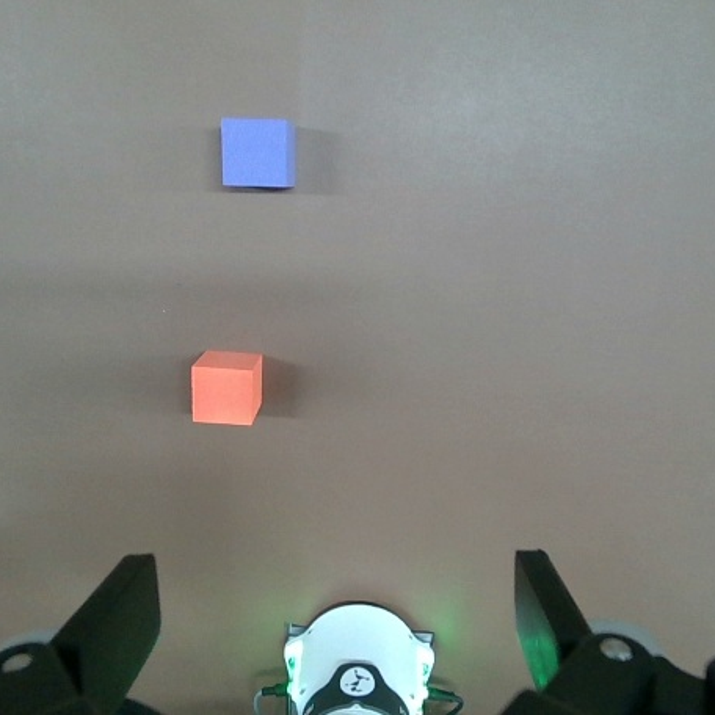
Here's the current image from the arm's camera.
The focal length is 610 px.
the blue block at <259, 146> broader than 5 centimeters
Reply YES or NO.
YES

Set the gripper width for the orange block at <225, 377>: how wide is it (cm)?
6.9

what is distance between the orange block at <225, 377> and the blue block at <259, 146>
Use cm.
22.7

